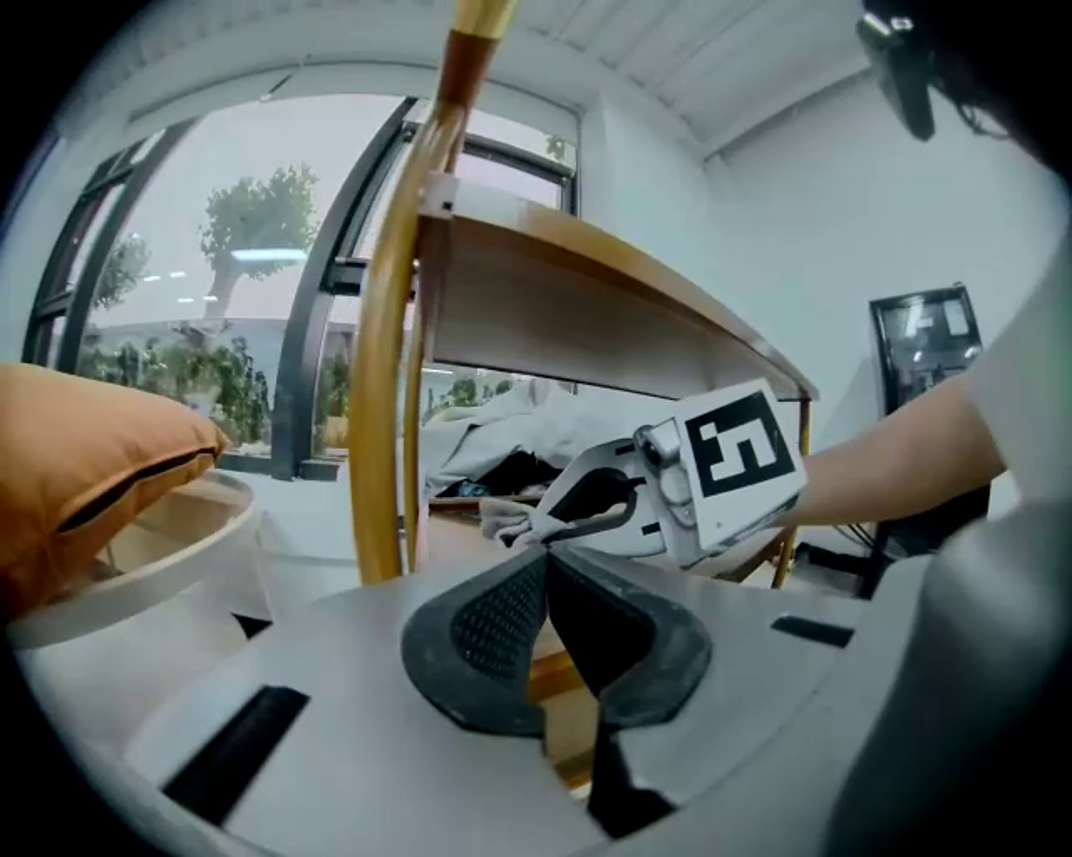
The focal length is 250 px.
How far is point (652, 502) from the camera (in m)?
0.163
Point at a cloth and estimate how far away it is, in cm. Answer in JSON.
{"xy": [508, 523], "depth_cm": 17.0}
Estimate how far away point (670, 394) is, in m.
0.480
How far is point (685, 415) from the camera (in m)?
0.150
